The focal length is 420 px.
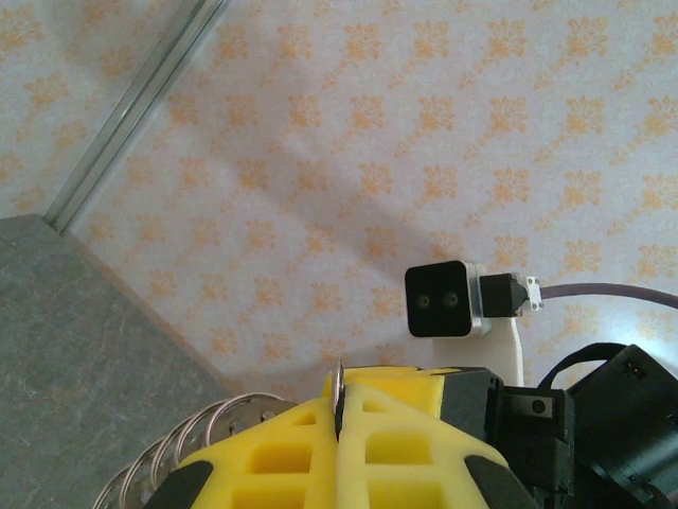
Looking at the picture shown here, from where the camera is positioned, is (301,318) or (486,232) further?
(301,318)

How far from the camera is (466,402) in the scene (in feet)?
0.541

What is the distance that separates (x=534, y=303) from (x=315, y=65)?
48.1cm

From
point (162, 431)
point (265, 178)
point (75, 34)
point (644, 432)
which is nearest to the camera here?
point (644, 432)

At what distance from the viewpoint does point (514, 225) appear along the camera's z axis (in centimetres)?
58.5

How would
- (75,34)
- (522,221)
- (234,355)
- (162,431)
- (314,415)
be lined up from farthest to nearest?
(234,355), (522,221), (162,431), (75,34), (314,415)

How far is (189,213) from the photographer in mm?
668

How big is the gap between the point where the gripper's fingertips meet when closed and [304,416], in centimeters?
1.6

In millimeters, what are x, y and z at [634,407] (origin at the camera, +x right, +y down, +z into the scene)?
(156, 79, 214)

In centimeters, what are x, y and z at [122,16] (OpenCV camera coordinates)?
(-25.8, -29.1, 50.3)

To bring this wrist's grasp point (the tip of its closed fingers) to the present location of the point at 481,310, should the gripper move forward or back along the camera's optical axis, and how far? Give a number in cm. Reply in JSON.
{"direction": "forward", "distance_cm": 12.7}

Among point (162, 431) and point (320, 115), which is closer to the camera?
point (162, 431)

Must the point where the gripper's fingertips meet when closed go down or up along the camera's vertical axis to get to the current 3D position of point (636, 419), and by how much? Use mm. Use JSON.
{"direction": "down", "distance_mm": 49}

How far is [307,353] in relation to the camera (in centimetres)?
68.6

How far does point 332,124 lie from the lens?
0.599 m

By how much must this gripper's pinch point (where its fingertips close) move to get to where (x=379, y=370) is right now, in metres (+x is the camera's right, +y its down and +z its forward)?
(0.021, 0.021, 0.108)

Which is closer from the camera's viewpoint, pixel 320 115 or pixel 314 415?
pixel 314 415

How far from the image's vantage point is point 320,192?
2.048ft

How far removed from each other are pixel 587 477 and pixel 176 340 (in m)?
0.626

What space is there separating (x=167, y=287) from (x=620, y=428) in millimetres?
653

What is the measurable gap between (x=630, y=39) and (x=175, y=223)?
26.77 inches

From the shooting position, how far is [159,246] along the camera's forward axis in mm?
690

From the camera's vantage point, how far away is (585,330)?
60.0 cm

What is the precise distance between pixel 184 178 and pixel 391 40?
14.50 inches

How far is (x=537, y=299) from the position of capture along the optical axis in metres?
0.235

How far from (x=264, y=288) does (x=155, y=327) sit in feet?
0.603

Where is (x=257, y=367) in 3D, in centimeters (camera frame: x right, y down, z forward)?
(-12.9, 19.0, 70.8)
